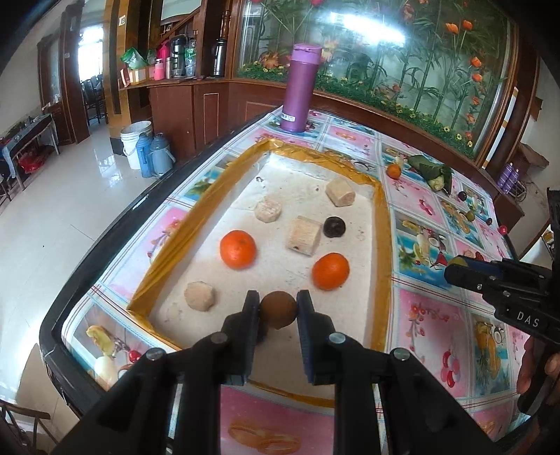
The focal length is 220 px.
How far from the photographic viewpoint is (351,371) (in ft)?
0.19

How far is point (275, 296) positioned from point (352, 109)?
4.253ft

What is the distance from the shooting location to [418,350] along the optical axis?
0.540 feet

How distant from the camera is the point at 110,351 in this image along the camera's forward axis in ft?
0.40

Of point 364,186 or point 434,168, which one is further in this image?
point 434,168

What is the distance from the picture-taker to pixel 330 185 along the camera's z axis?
0.28 m

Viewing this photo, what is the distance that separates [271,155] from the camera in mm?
308

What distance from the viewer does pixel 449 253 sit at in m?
0.27

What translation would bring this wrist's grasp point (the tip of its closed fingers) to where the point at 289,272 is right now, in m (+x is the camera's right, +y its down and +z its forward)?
(0.013, -0.004, 0.078)

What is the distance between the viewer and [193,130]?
126.6 cm

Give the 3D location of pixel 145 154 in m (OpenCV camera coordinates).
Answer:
(-0.982, -0.649, 1.299)

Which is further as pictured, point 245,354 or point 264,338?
point 264,338

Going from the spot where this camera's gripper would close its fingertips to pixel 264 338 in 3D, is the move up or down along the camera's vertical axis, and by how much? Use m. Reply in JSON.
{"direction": "down", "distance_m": 0.045}

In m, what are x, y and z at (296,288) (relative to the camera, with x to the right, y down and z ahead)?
(0.018, 0.045, 0.197)

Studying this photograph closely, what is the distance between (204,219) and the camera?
203 millimetres

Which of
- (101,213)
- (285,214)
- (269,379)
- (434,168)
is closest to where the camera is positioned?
(269,379)

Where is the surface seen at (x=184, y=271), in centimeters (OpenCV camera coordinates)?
(-8.7, 2.9, 18.9)

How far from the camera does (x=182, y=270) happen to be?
7.24 inches

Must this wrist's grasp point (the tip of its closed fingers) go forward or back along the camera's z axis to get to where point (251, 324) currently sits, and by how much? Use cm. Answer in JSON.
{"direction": "back", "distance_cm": 4.3}

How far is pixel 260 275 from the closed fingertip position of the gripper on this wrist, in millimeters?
72

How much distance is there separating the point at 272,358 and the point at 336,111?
1313 mm

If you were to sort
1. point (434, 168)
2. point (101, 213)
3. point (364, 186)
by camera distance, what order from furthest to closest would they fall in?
point (101, 213) > point (434, 168) > point (364, 186)

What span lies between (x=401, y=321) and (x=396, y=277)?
0.06 metres

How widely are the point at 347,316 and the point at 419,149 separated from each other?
134.9 cm

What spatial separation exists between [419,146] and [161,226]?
141.7 centimetres

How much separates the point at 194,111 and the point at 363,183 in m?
1.35

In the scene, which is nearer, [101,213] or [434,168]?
[434,168]
